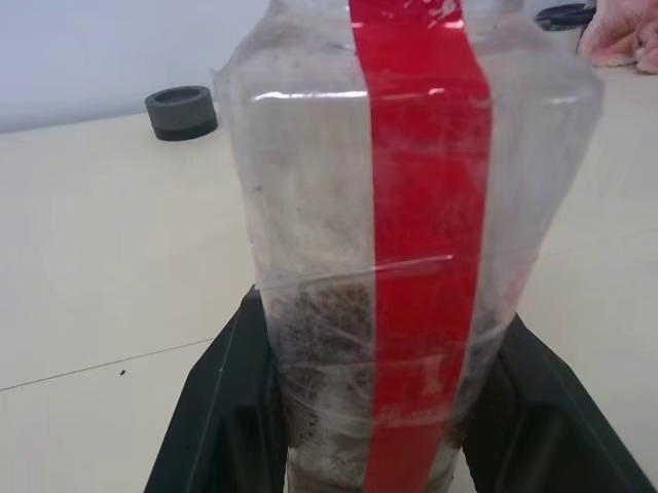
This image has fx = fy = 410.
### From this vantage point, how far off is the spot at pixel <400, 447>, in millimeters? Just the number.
64

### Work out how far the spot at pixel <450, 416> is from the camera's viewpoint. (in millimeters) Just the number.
64

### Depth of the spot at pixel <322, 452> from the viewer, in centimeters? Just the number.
6.6

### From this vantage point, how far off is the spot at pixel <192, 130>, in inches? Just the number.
16.0

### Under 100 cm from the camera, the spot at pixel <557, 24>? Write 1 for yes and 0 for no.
1

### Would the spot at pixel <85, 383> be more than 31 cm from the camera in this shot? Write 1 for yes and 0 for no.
0

